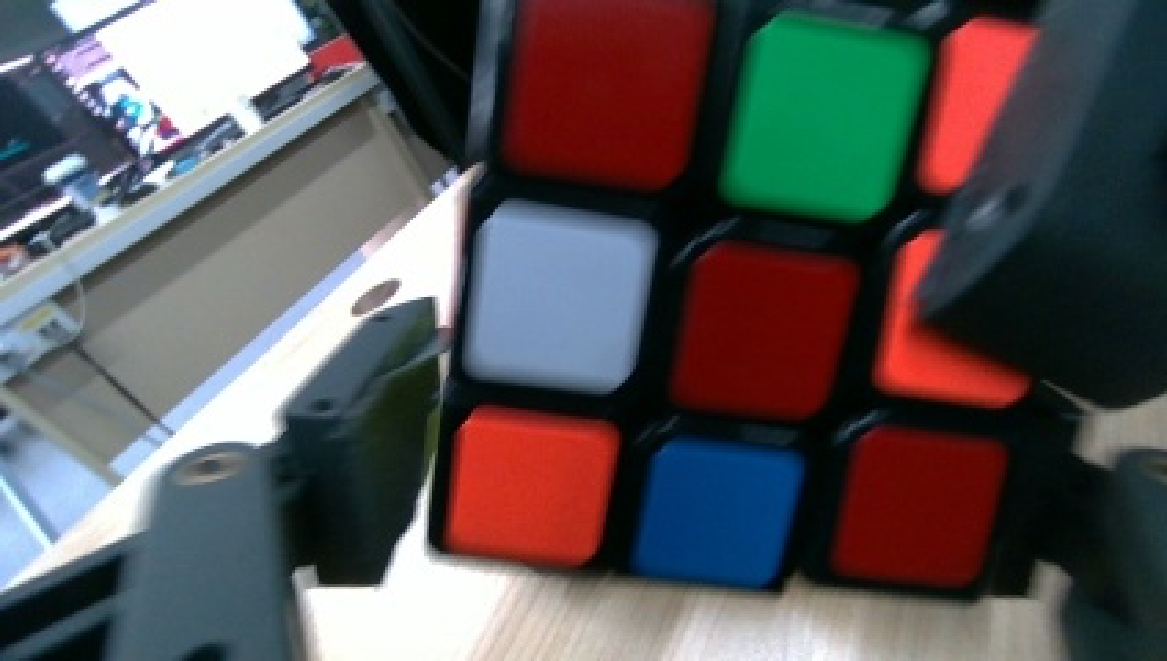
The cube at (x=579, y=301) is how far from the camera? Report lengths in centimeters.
I'd say 8 centimeters.
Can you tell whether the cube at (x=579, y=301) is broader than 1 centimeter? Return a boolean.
True
